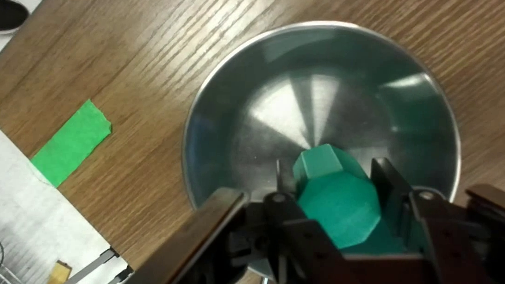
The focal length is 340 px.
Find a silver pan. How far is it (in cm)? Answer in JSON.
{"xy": [229, 130], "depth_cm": 19.8}
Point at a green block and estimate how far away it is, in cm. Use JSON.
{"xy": [341, 211], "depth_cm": 14.8}
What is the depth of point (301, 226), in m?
0.101
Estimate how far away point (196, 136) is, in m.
0.188
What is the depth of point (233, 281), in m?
0.118
